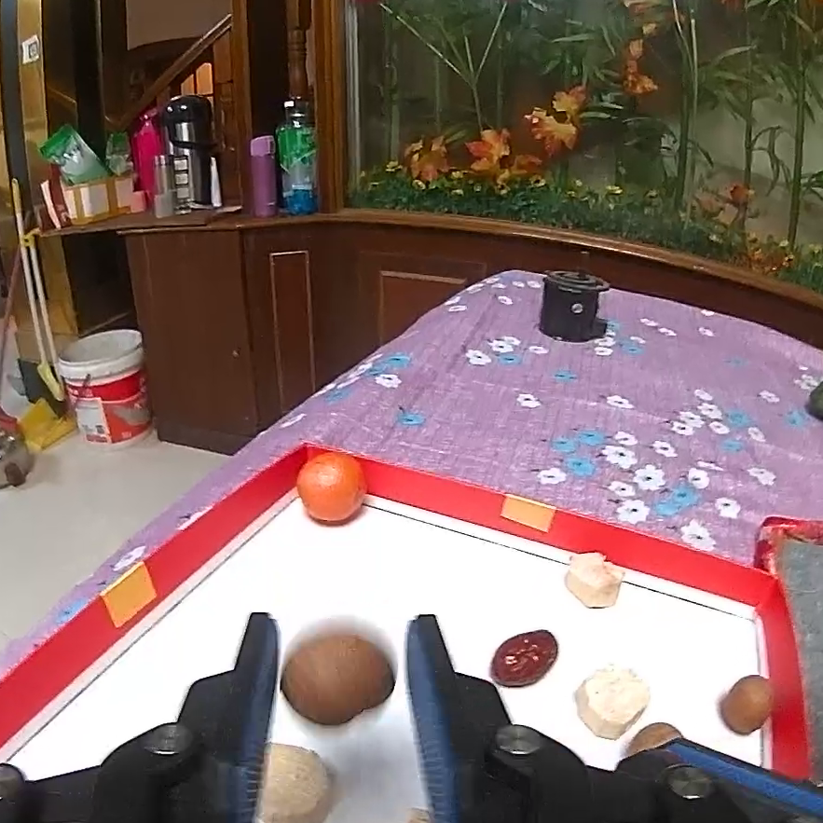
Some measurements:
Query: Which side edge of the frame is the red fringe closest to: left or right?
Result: Right
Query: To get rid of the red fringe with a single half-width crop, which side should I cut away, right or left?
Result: Right
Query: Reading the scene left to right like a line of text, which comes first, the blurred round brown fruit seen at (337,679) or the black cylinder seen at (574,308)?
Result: The blurred round brown fruit
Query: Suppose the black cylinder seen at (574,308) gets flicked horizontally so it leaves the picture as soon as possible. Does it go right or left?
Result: Right
